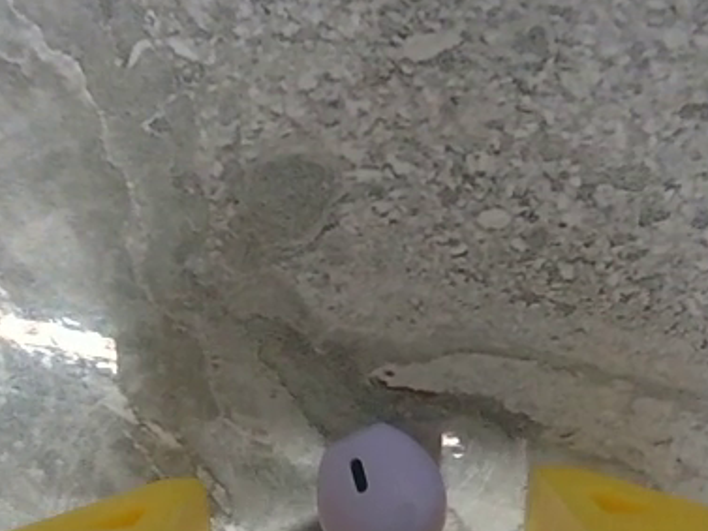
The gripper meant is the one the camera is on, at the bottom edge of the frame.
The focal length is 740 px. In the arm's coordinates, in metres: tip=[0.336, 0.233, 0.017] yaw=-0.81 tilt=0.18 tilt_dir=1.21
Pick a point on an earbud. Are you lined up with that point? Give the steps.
Earbud: at (380, 496)
Where the gripper would land: (367, 507)
Gap right in the image ≈ 0.002 m
Gap up in the image ≈ 0.008 m
Image right, in the arm's axes = (cos(yaw), sin(yaw)) = (cos(-0.81), sin(-0.81)) = (0.689, -0.724)
Image up, in the arm's axes = (-sin(yaw), cos(yaw)) = (0.724, 0.689)
Move = gap right * image right + gap up * image up = 0.002 * (0.689, -0.724) + 0.008 * (0.724, 0.689) = (0.007, 0.004) m
New position = tip + move = (0.336, 0.233) + (0.007, 0.004) = (0.343, 0.237) m
Distance to move = sqrt(0.007^2 + 0.004^2) = 0.008 m
Lined up (within 0.02 m)? 0.008 < 0.02, so yes
